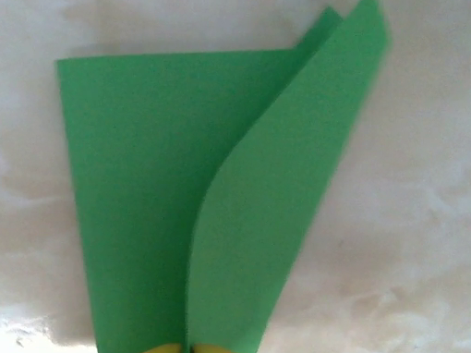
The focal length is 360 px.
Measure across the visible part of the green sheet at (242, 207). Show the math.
True size ≈ 8.0 cm
Endpoints: (220, 53), (261, 334)
Size in pixels = √((261 - 220)² + (334 - 53)²) = 284 px
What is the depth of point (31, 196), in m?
0.092
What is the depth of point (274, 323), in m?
0.111
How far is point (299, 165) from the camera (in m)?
0.099
